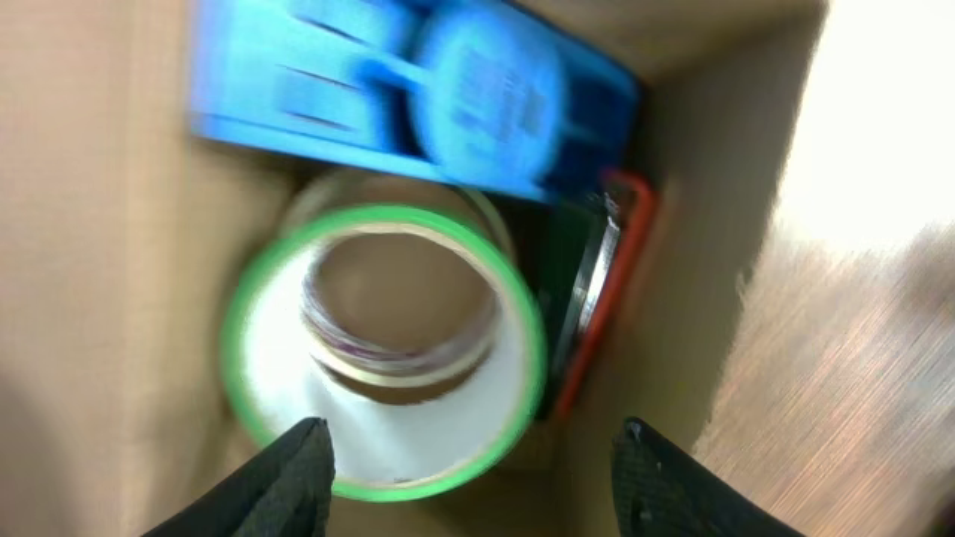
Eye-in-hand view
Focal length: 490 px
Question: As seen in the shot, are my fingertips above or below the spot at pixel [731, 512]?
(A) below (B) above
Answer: B

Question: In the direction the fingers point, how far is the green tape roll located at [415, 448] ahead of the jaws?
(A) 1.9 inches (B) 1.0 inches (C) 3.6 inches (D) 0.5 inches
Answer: A

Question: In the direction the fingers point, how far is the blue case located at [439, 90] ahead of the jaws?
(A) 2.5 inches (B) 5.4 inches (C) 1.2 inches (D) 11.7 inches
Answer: A

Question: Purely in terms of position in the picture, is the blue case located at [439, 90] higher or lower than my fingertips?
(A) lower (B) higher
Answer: B

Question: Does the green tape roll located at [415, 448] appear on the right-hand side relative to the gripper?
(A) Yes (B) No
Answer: B

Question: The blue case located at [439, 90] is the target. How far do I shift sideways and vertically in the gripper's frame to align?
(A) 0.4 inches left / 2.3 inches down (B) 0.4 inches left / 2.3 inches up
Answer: B

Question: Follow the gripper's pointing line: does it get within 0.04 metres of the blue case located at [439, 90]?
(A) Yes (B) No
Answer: B

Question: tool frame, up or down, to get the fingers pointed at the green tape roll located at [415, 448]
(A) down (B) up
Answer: A

